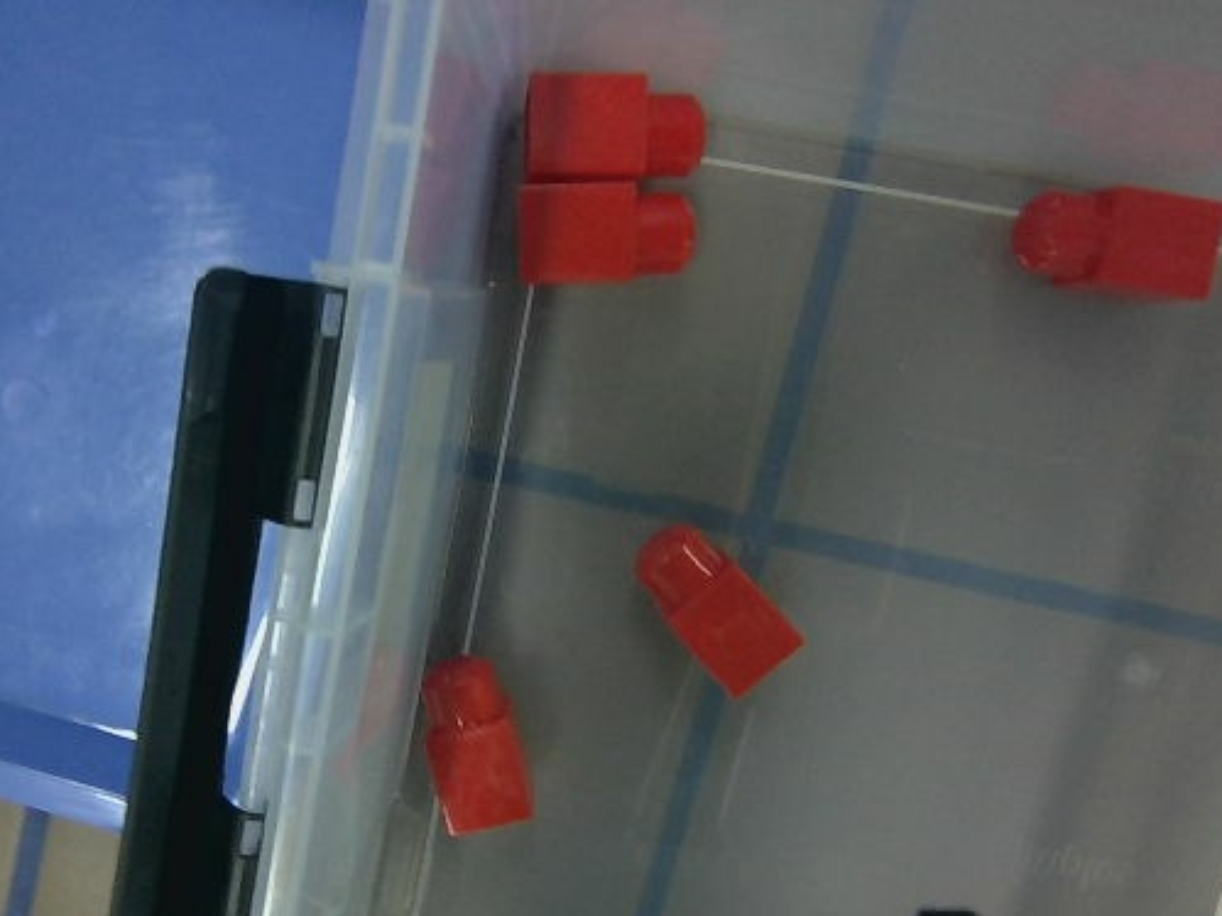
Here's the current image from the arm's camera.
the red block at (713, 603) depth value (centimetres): 37
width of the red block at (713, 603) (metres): 0.03
